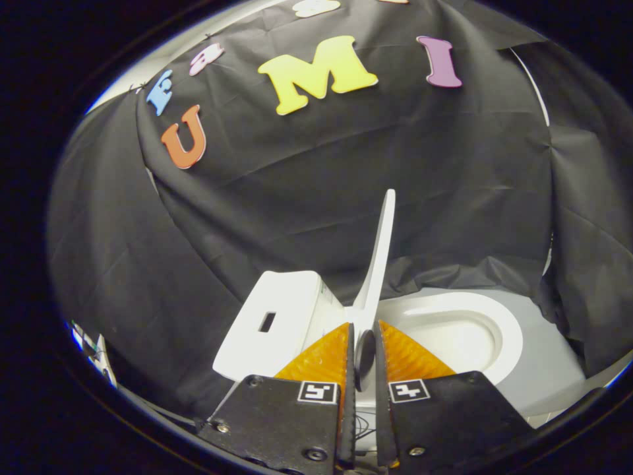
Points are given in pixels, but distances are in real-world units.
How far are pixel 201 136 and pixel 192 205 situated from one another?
42.4cm

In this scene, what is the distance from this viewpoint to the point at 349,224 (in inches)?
36.56

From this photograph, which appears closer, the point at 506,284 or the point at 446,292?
the point at 506,284

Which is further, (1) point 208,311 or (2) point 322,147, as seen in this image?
(1) point 208,311

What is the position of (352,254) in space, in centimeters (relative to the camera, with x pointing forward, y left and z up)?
(103.1, -17.5, -9.8)

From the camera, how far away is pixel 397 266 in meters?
1.043

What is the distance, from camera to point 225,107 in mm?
674

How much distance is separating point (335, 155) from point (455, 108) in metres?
0.511

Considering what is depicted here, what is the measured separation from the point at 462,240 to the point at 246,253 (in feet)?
3.810

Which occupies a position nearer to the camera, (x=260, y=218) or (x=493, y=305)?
(x=493, y=305)

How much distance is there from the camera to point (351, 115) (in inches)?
25.02

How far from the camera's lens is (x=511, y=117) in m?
0.379

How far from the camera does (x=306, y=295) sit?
19.14 inches

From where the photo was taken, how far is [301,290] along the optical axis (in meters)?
0.509

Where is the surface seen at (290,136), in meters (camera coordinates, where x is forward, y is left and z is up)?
(0.739, 0.123, 0.447)

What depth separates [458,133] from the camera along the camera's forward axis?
0.559m

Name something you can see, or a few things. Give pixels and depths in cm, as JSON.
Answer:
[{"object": "toilet", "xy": [508, 342], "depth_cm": 26.8}, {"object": "tank", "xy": [279, 316], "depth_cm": 45.0}, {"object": "bowl", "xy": [457, 343], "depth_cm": 37.8}, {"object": "black cloth wall", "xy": [344, 171], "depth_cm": 78.7}]

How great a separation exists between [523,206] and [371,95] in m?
0.785
